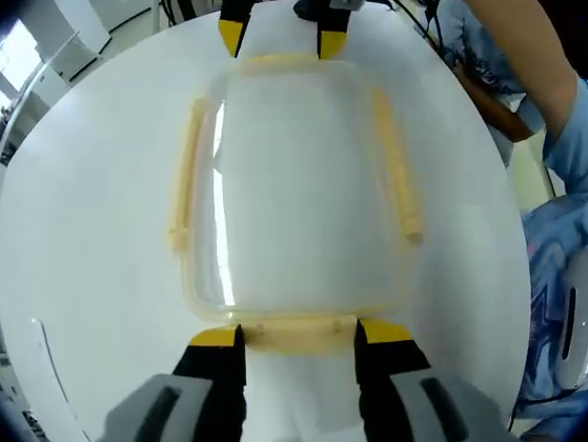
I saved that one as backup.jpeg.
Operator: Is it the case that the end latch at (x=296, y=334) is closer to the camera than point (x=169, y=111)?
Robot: Yes
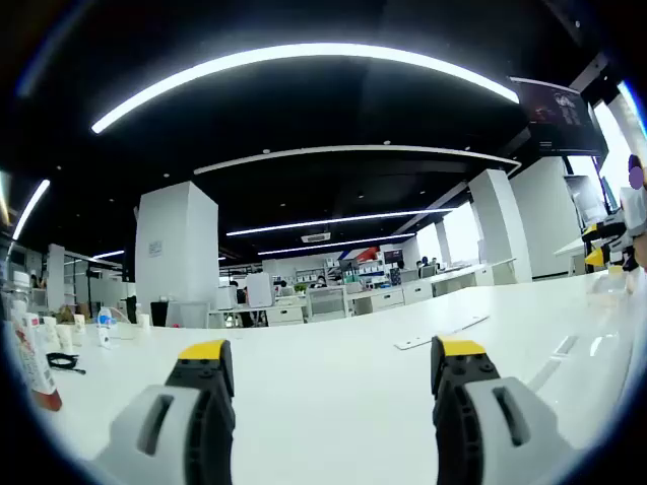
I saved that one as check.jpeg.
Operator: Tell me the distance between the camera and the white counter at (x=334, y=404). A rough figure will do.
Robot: Roughly 10 inches.
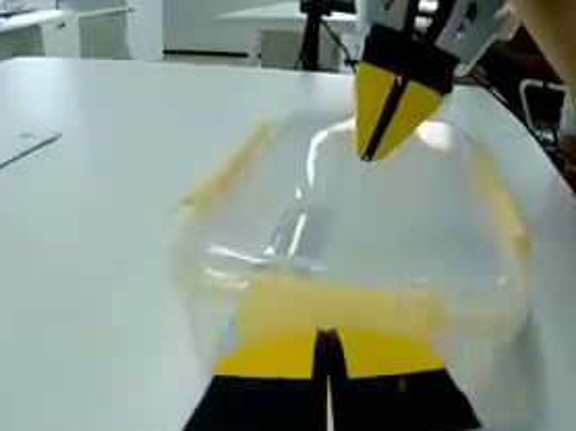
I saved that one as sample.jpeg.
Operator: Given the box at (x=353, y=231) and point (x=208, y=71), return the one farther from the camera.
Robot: Point (x=208, y=71) sits farther back.
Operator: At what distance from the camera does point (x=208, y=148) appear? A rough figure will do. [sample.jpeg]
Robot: The depth is 18 inches.
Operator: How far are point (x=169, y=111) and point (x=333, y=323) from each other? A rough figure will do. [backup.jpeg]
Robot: Straight line: 8 inches.
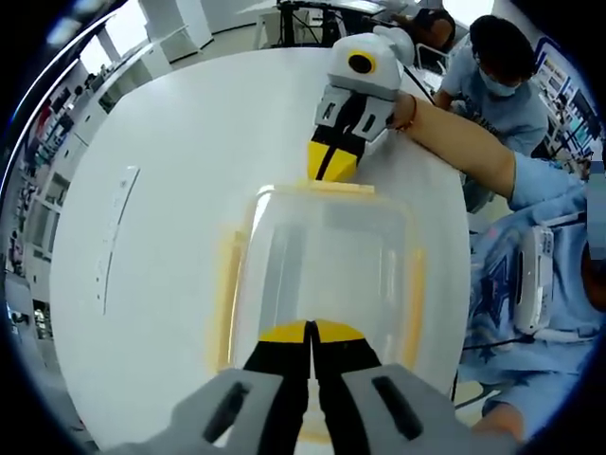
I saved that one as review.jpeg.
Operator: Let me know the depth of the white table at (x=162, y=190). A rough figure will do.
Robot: Looks like 10 inches.
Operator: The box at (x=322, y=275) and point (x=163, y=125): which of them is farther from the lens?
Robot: Looks like point (x=163, y=125).
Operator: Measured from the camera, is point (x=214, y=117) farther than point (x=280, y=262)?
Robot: Yes
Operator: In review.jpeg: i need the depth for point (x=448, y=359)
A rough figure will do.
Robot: Roughly 6 inches.
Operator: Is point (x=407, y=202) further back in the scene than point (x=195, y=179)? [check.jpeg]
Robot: Yes
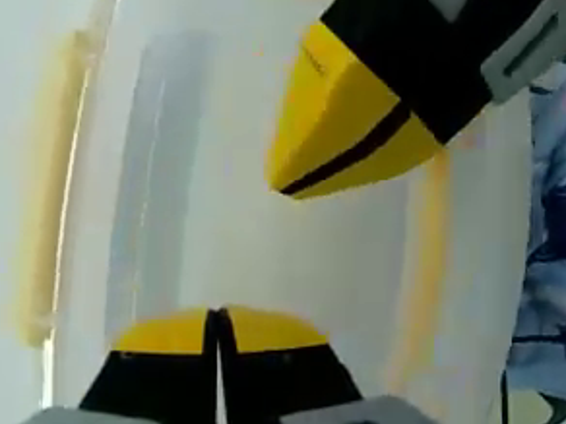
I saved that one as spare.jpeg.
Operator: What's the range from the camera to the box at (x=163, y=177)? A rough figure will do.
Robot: 8 inches from the camera.
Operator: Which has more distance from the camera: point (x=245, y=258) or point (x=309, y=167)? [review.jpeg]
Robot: Looks like point (x=245, y=258).
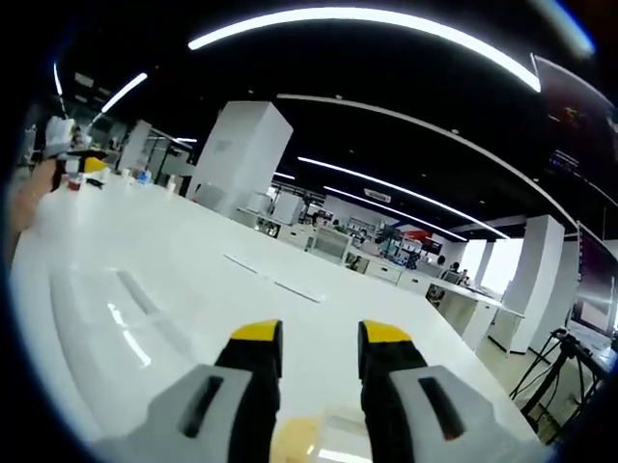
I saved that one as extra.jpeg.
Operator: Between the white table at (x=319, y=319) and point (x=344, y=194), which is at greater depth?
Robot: It's point (x=344, y=194).
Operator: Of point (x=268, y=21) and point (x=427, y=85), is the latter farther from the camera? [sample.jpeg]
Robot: No
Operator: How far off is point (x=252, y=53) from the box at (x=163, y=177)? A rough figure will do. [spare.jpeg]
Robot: Somewhere around 3 inches.
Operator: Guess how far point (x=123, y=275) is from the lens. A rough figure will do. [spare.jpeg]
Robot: The depth is 8 inches.
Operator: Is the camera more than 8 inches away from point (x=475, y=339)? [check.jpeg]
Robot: Yes
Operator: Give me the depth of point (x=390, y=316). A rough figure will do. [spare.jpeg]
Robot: I'd say 9 inches.
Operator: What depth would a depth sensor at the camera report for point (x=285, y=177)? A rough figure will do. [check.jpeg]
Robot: 129 inches, roughly.
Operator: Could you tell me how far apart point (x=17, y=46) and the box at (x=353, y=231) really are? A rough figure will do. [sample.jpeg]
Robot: It's about 125 inches.
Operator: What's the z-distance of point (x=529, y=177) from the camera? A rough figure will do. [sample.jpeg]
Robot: About 15 inches.
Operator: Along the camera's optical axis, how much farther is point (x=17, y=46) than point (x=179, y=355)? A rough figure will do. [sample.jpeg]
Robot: That's about 90 inches.
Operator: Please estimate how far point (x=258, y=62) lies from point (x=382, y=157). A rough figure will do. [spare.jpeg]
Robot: About 5 inches, straight-line.
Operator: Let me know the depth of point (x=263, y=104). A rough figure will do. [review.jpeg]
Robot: The depth is 12 inches.
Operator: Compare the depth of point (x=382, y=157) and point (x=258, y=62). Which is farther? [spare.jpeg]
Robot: It would be point (x=258, y=62).
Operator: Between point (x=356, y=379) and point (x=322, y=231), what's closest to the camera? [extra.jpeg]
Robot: Pretty sure it's point (x=356, y=379).
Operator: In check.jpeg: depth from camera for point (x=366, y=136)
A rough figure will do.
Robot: The camera is 105 inches from point (x=366, y=136).
